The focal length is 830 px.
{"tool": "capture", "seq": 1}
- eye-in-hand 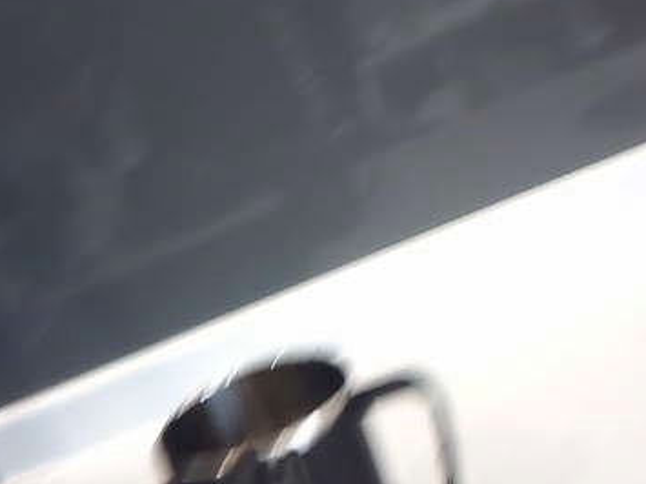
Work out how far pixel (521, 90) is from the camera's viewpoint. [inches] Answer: 24.6 inches
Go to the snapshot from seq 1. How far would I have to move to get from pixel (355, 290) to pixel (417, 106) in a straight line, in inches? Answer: 5.9 inches
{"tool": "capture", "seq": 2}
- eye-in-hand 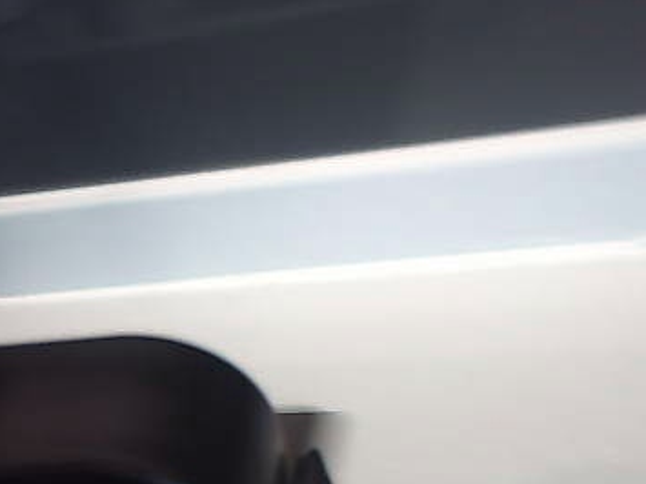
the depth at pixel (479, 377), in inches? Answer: 12.6 inches
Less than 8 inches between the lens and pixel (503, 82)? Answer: No
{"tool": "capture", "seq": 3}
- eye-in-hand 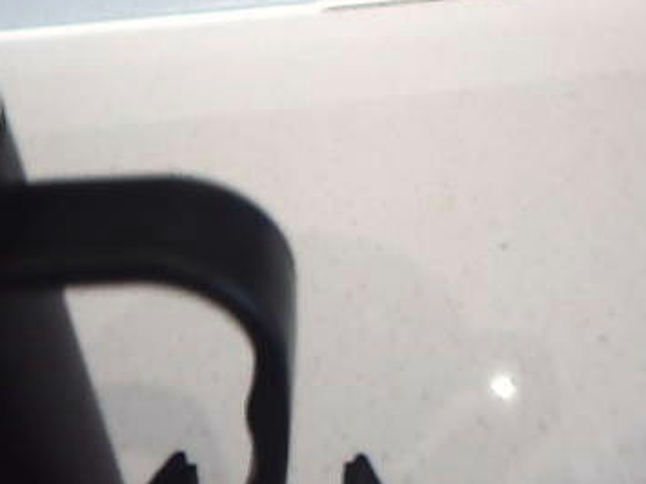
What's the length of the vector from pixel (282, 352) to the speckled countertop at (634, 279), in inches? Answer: 6.5 inches
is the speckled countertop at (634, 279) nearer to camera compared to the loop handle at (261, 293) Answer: No
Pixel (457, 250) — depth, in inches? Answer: 9.4 inches
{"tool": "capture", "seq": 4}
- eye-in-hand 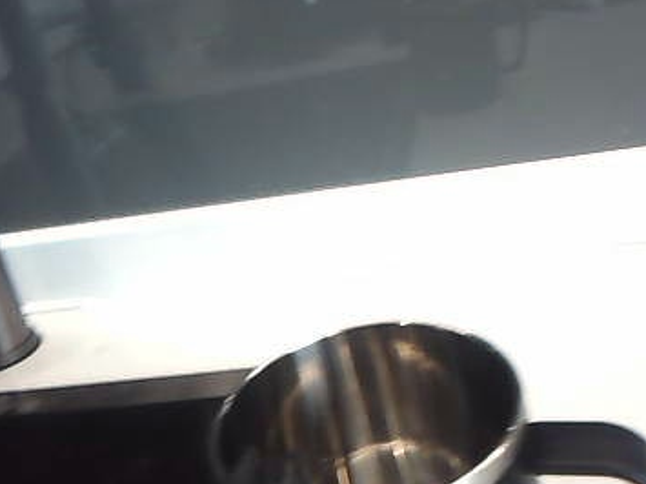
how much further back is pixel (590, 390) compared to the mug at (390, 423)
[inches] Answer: 4.7 inches
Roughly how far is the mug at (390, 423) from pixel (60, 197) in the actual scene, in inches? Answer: 14.7 inches
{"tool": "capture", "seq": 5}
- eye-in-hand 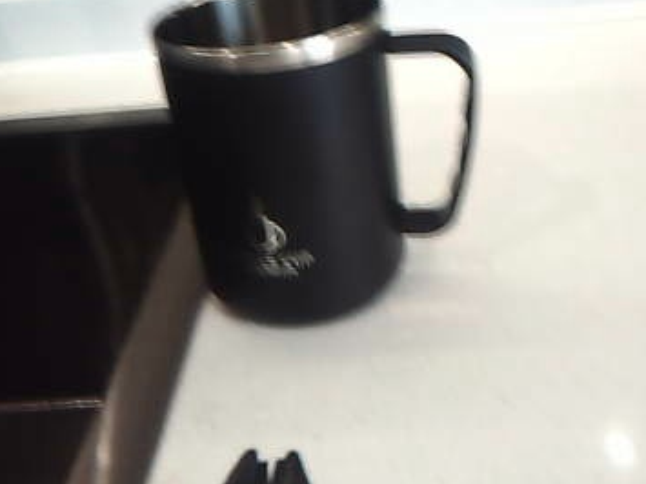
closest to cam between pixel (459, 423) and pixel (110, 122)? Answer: Pixel (459, 423)
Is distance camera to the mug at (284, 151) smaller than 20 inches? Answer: Yes
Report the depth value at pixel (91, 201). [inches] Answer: 17.0 inches
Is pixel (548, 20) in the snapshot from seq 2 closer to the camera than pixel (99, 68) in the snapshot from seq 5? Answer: Yes
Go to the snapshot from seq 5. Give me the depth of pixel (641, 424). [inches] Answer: 10.0 inches
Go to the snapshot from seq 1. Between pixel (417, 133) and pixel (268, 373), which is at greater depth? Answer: Pixel (417, 133)
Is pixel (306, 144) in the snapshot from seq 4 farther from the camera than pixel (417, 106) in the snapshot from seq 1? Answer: No
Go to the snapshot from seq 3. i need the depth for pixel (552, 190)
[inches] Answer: 10.3 inches
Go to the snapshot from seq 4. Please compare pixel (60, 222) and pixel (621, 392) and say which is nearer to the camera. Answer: Pixel (621, 392)
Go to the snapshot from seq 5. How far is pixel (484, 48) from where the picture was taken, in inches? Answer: 21.6 inches
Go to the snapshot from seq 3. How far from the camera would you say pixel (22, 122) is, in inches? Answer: 12.5 inches
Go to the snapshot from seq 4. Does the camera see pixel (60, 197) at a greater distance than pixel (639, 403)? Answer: Yes
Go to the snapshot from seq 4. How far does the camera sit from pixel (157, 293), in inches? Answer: 22.5 inches
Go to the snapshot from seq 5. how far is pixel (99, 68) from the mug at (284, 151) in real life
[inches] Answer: 14.3 inches
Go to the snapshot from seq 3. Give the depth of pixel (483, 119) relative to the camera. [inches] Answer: 11.8 inches
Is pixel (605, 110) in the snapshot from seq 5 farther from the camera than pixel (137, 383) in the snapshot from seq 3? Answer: Yes
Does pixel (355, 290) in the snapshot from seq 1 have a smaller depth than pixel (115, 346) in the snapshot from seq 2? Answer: No
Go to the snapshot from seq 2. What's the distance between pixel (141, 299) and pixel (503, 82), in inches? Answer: 8.3 inches
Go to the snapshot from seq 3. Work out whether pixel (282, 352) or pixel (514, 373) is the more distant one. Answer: Pixel (514, 373)
